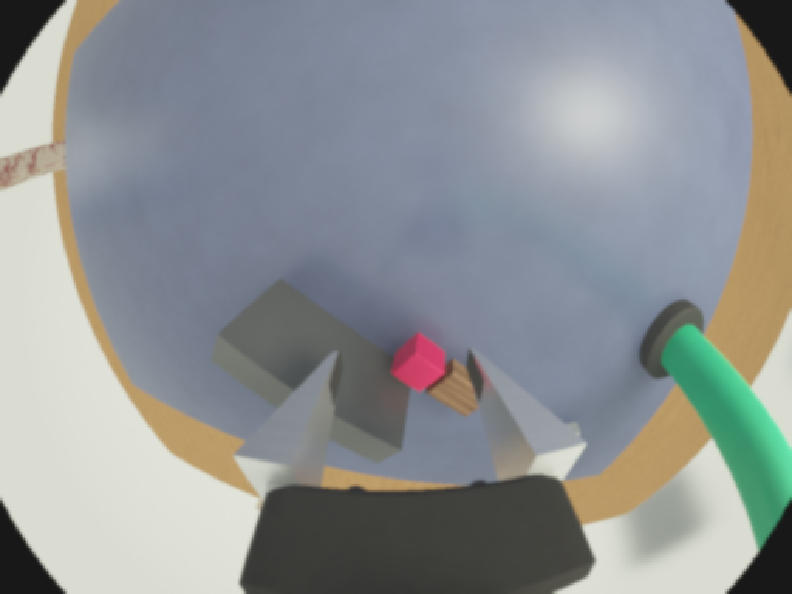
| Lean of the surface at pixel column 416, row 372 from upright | 90 degrees |
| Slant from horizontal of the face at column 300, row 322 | 90 degrees |
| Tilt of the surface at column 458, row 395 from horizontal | 0 degrees |
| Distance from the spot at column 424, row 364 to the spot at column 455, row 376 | 3.4 cm |
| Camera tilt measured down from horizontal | 62 degrees |
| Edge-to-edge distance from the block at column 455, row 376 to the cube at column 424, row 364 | 1.0 cm |
